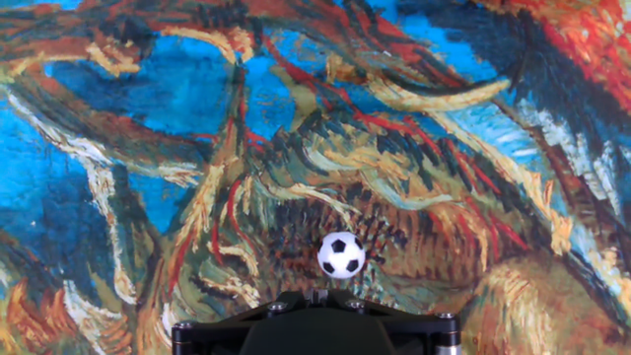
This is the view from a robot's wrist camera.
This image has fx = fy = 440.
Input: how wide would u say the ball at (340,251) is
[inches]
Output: 1.4 inches, roughly.
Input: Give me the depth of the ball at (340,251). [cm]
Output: Estimated at 32.3 centimetres.
